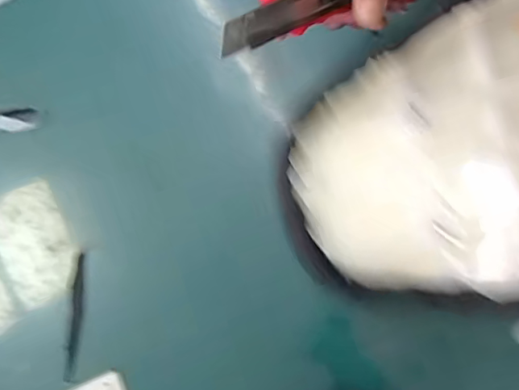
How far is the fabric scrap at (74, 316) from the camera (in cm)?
42.9
